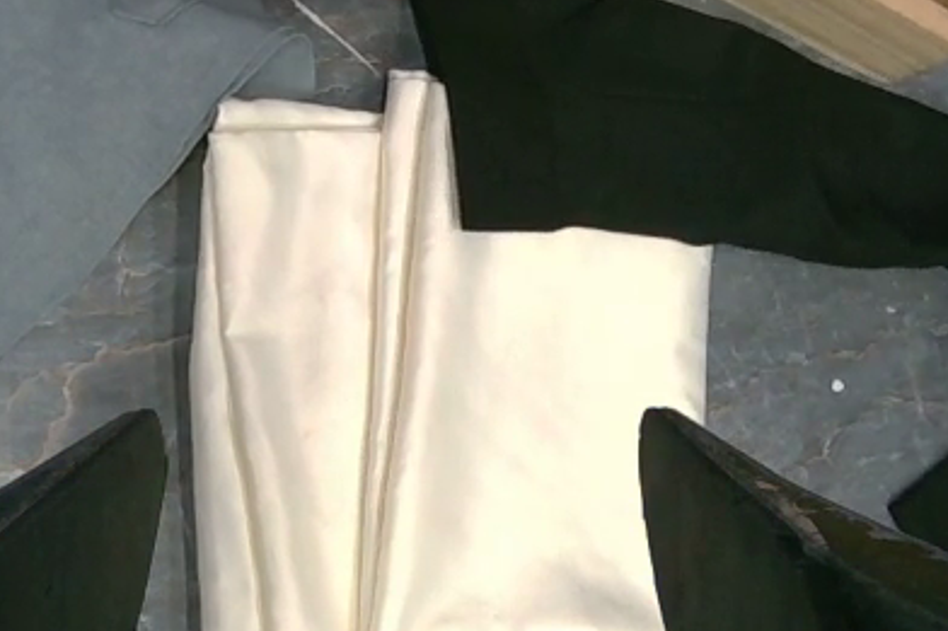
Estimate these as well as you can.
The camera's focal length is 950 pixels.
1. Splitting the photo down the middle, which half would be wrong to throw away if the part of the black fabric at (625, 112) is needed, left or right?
right
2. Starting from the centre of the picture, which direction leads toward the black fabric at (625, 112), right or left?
right
